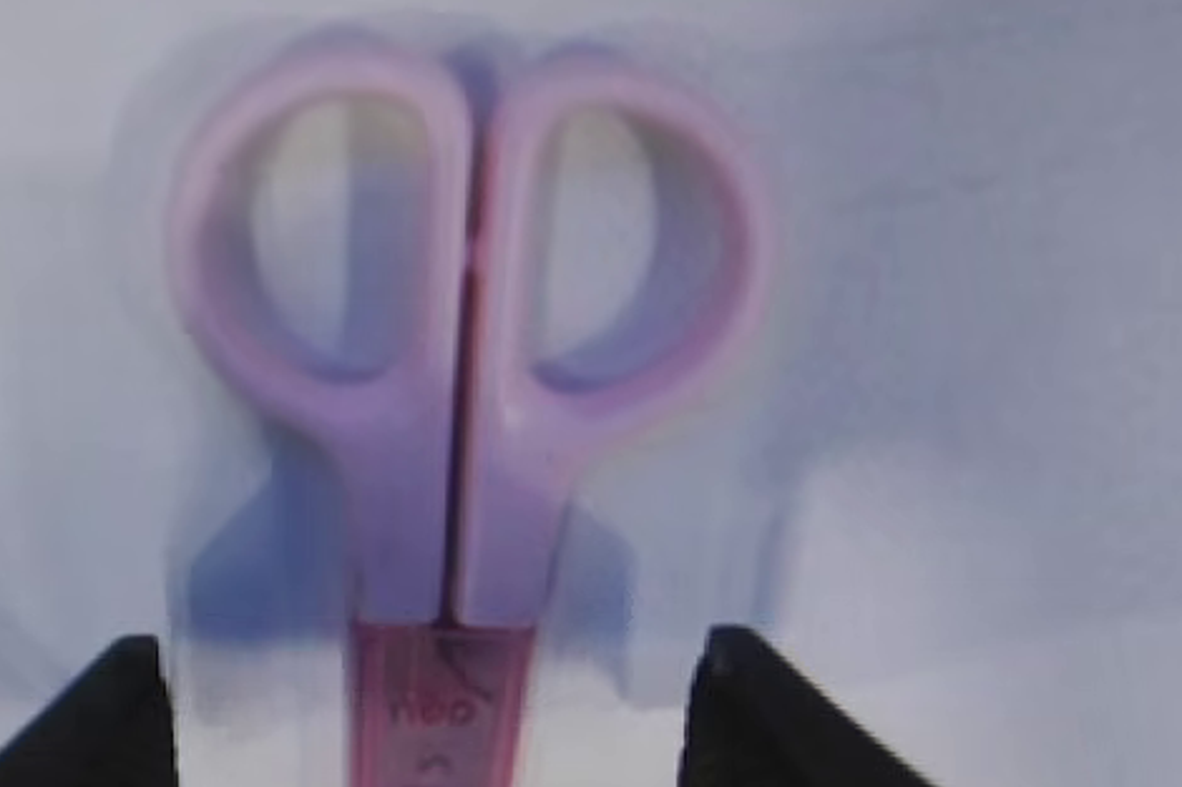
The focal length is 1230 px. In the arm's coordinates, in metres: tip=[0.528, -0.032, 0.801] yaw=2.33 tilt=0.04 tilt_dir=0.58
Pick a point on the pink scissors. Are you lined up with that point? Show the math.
Pink scissors: at (458, 481)
Where the gripper would land: (426, 665)
Offset right in the picture: about 0.003 m
Offset up in the picture: about 0.019 m
Picture right, in the arm's axes = (cos(yaw), sin(yaw)) = (cos(2.33), sin(2.33)) = (-0.688, 0.725)
Picture up, in the arm's axes = (-sin(yaw), cos(yaw)) = (-0.725, -0.688)
Move = offset right * picture right + offset up * picture up = 0.003 * (-0.688, 0.725) + 0.019 * (-0.725, -0.688) = (-0.016, -0.011) m
Target = tip + move = (0.528, -0.032) + (-0.016, -0.011) = (0.512, -0.043) m
Length of the move = sqrt((-0.016)^2 + (-0.011)^2) = 0.019 m
Lined up (within 0.02 m)? 0.019 < 0.02, so yes
